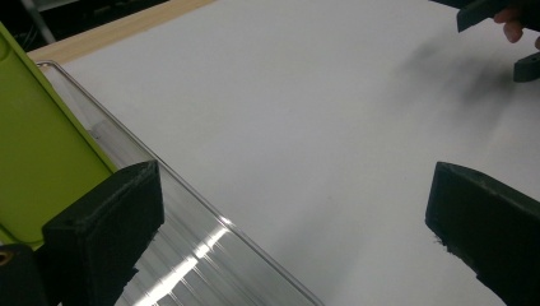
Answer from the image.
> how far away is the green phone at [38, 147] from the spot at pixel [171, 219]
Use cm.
10.2 centimeters
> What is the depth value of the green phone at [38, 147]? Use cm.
18.8 centimeters
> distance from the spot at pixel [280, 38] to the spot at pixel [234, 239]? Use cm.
28.2 centimeters
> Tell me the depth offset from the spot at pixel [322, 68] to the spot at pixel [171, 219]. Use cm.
-12.9 centimeters
